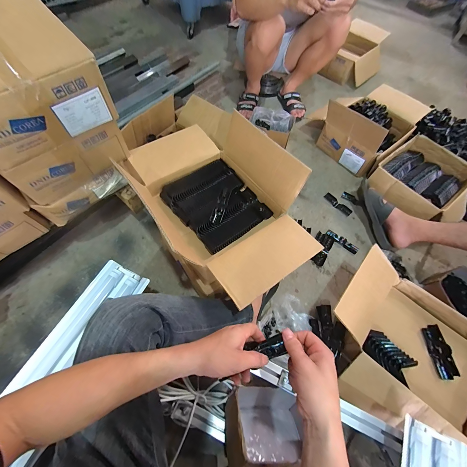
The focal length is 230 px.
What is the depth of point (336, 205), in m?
0.967
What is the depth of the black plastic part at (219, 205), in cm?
66.1
